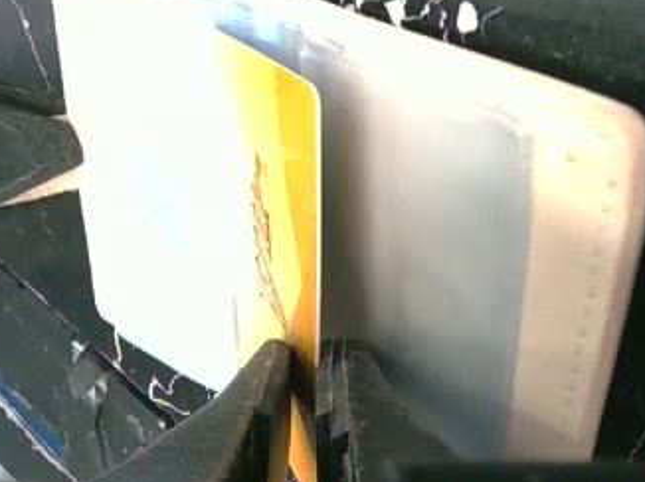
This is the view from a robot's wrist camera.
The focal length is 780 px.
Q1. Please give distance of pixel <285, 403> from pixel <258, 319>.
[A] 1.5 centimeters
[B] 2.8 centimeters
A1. [B]

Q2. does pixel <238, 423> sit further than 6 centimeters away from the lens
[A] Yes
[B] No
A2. [A]

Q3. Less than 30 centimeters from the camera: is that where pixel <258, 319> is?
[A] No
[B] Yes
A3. [B]

